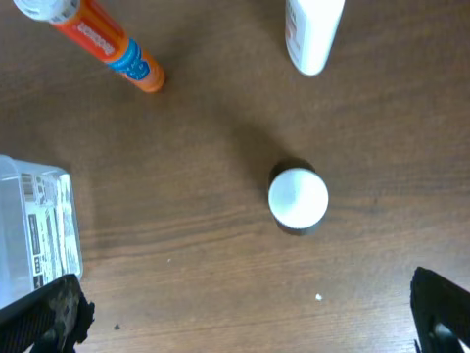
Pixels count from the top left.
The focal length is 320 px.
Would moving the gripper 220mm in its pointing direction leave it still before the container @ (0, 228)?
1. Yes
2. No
2
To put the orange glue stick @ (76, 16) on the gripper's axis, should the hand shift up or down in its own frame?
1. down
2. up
2
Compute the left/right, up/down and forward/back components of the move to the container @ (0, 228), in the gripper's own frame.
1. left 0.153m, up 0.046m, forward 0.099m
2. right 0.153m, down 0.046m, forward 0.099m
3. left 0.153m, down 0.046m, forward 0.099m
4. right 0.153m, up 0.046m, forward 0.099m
3
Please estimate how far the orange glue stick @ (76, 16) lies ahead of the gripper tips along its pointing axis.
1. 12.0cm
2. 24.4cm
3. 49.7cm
1
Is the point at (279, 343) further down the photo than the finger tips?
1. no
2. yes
2
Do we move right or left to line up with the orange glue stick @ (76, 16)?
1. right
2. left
2
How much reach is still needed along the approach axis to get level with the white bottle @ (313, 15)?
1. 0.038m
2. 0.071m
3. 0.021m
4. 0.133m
4
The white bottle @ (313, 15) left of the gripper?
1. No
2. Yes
1
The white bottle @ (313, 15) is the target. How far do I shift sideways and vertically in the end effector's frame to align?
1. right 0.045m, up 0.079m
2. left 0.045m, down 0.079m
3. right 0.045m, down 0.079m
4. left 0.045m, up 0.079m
1
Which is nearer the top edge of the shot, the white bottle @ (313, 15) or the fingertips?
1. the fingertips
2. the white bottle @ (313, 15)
2
